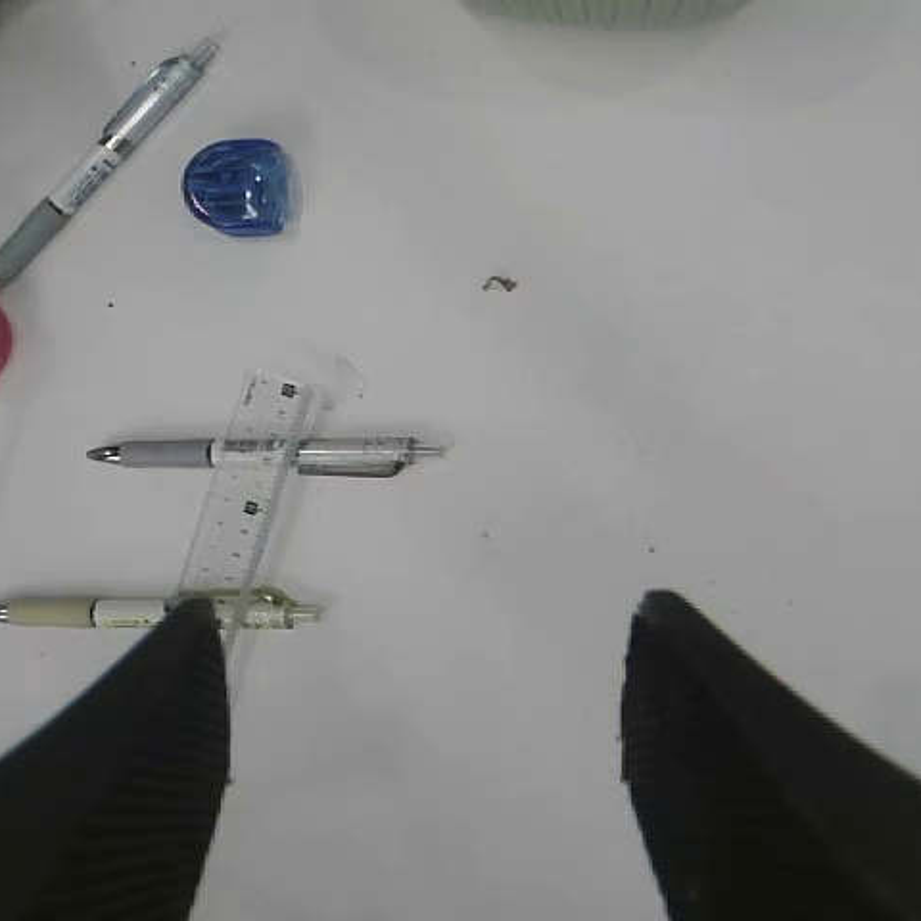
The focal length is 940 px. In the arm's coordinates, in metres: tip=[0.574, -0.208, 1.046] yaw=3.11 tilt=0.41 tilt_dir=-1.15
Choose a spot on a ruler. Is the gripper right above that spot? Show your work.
Ruler: pixel (246, 503)
Going straight down, the gripper lands at: (528, 448)
Error right in the image ≈ -0.113 m
Error up in the image ≈ -0.022 m
Image right, in the arm's axes = (cos(yaw), sin(yaw)) = (cos(3.11), sin(3.11)) = (-1.000, 0.032)
Image up, in the arm's axes = (-sin(yaw), cos(yaw)) = (-0.032, -1.000)
Move = error right · image right + error up · image up = -0.113 · (-1.000, 0.032) + (-0.022) · (-0.032, -1.000) = (0.114, 0.018) m
New position = tip + move = (0.574, -0.208) + (0.114, 0.018) = (0.688, -0.190) m
Distance to move = √(0.114² + 0.018²) = 0.115 m
Lined up (within 0.02 m)? 0.115 ≥ 0.02, so no
